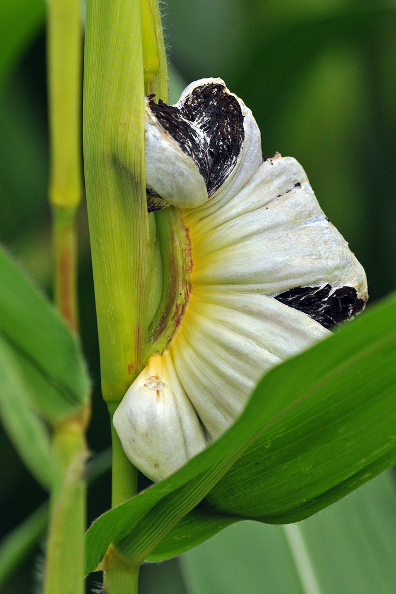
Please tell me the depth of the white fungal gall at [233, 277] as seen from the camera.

286 mm

